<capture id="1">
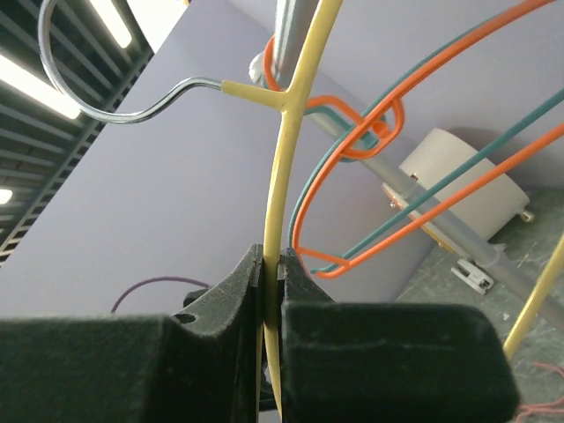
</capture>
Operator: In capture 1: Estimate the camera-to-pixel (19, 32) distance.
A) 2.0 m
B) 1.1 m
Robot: A) 2.0 m
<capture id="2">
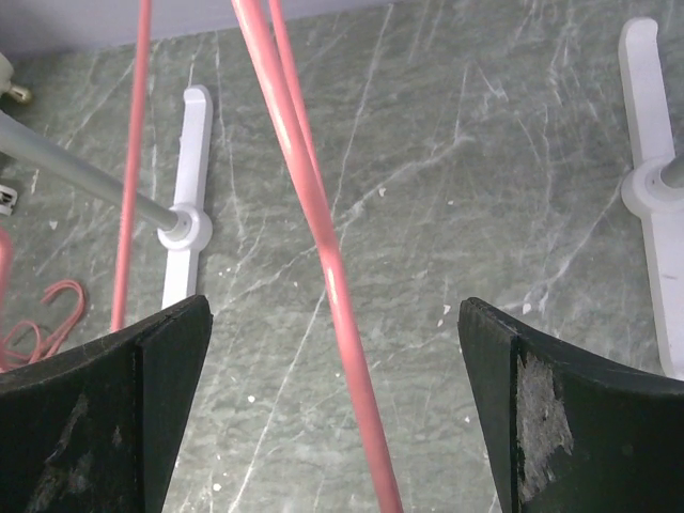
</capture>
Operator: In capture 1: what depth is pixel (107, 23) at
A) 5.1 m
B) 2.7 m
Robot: B) 2.7 m
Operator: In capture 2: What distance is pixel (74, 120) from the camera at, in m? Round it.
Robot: 0.6 m
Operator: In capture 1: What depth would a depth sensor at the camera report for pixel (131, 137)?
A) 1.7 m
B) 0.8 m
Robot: B) 0.8 m
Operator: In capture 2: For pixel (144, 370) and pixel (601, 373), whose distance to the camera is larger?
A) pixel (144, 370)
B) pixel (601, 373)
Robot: A) pixel (144, 370)
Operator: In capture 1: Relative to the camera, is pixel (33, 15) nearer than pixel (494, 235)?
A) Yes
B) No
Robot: B) No
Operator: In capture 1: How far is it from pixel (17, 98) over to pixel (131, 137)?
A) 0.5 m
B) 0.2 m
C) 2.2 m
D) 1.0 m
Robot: C) 2.2 m
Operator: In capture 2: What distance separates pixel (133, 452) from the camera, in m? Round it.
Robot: 0.1 m
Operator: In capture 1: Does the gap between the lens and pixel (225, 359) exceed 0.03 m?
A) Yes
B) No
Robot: A) Yes
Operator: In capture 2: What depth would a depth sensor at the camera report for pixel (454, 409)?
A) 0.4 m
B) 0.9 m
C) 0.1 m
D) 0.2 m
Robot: A) 0.4 m
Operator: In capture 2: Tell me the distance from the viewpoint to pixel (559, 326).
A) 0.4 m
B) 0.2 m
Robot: A) 0.4 m
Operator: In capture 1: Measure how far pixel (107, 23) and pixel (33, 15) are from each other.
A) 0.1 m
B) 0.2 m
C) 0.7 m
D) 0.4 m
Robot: C) 0.7 m
